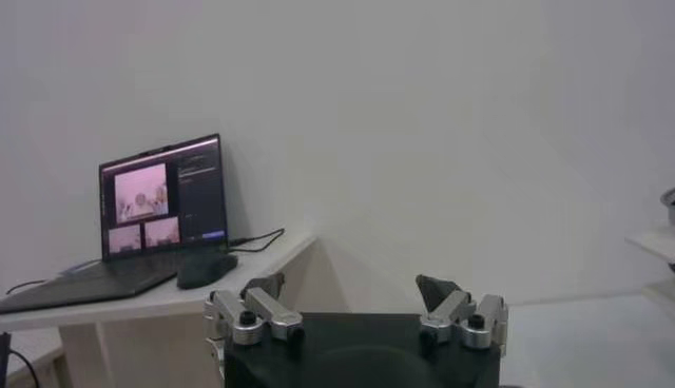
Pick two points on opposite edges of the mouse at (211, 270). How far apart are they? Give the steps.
Physical size ≈ 7.2 cm
Edge pixels: (179, 272), (230, 270)
Size in pixels = √((230 − 179)² + (272 − 270)²) = 51 px
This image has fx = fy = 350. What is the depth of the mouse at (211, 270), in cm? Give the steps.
Distance from the camera = focal length × physical size / size in pixels = 350 × 7.2 / 51 = 49.4 cm
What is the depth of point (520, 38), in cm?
61.5
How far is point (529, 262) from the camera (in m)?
0.65
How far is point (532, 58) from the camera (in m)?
0.61
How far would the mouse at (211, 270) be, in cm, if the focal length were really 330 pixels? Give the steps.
Distance from the camera = focal length × physical size / size in pixels = 330 × 7.2 / 51 = 46.6 cm
